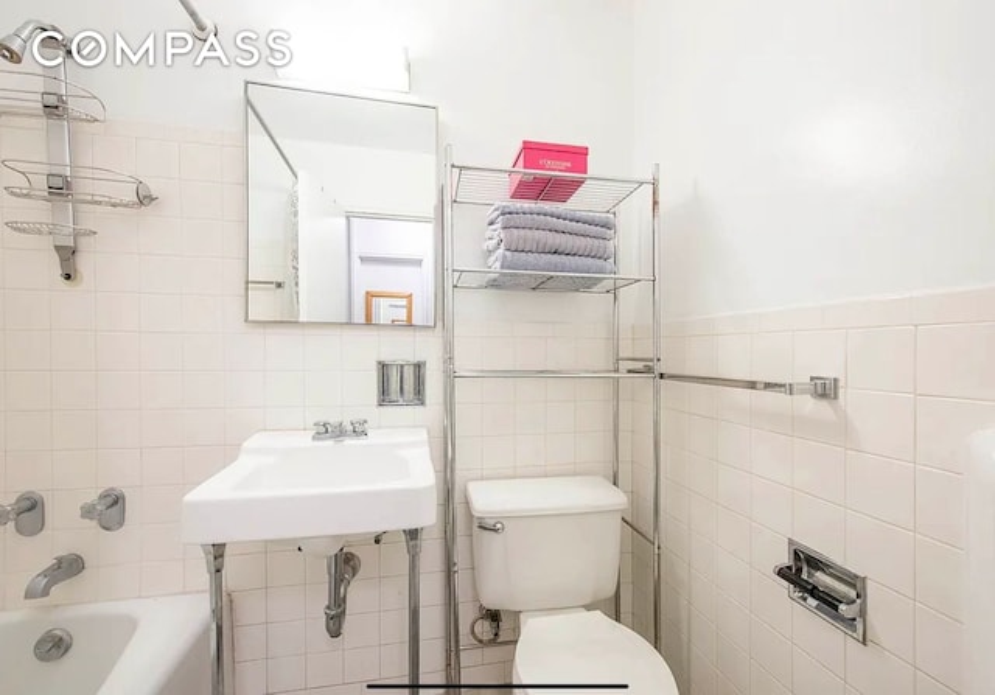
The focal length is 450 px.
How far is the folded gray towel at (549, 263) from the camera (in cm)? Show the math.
Edges: (488, 258), (613, 269)
Physical size ~ 34.0 cm
Size in pixels = sqrt((613 - 488)**2 + (269 - 258)**2) = 125 px
Depth = focal length * physical size / size in pixels = 450 * 34.0 / 125 = 122.4 cm
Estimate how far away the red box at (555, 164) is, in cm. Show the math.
Edges: (511, 167), (587, 167)
Physical size ~ 21.6 cm
Size in pixels = 587 - 511 = 76 px
Depth = focal length * physical size / size in pixels = 450 * 21.6 / 76 = 127.9 cm
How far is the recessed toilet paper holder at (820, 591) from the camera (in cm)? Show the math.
Edges: (773, 568), (866, 626)
Physical size ~ 20.5 cm
Size in pixels = sqrt((866 - 773)**2 + (626 - 568)**2) = 110 px
Depth = focal length * physical size / size in pixels = 450 * 20.5 / 110 = 83.9 cm
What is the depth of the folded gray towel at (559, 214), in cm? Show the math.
Edges: (488, 212), (613, 218)
Physical size ~ 34.4 cm
Size in pixels = sqrt((613 - 488)**2 + (218 - 212)**2) = 125 px
Depth = focal length * physical size / size in pixels = 450 * 34.4 / 125 = 123.8 cm
